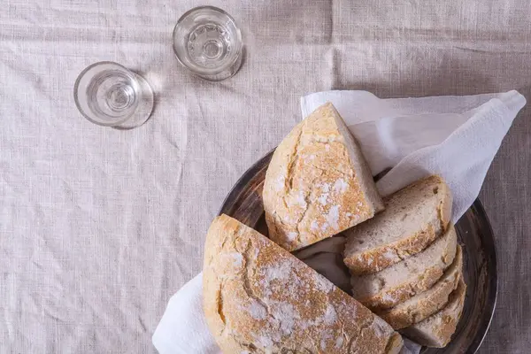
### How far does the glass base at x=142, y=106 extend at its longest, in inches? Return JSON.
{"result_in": 1.7}

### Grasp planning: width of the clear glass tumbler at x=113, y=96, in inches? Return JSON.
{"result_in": 2.2}

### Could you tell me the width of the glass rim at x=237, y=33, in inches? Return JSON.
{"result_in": 2.4}

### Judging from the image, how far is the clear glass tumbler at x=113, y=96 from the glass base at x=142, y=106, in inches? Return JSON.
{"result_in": 1.1}

